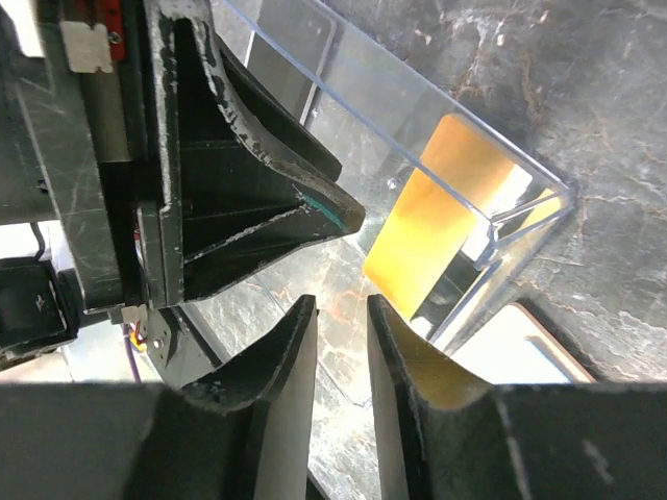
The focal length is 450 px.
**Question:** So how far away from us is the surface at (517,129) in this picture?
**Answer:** approx. 16.2 cm

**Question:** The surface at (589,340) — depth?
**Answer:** approx. 16.1 cm

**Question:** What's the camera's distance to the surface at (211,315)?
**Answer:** approx. 38.8 cm

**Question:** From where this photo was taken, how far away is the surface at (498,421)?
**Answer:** approx. 3.4 cm

